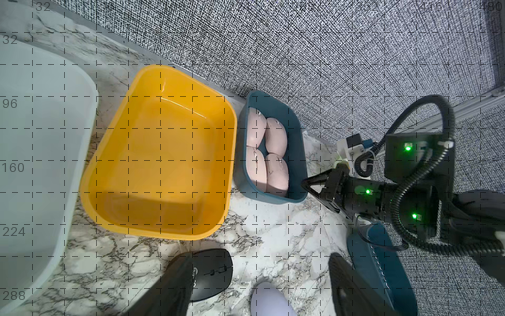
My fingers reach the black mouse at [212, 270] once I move 64 millimetres to the left, 151 millimetres down and 92 millimetres forward.
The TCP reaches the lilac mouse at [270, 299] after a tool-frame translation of 20 millimetres to the right, 221 millimetres down and 94 millimetres forward.
